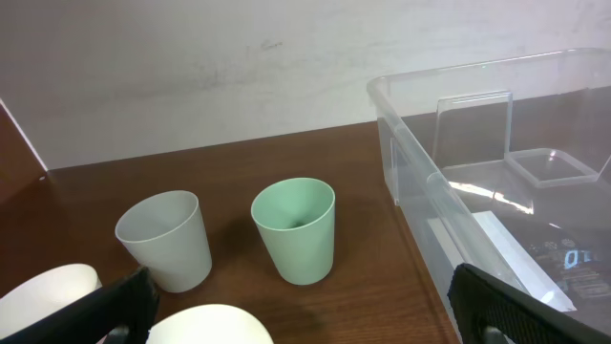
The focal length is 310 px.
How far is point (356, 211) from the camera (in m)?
0.39
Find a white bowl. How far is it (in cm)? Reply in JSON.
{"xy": [211, 324], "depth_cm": 23.8}
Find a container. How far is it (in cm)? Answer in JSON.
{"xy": [495, 125], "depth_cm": 40.9}
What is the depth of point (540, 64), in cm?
36.8
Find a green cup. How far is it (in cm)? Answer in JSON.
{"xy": [293, 205], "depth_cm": 32.5}
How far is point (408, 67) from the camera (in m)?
0.58
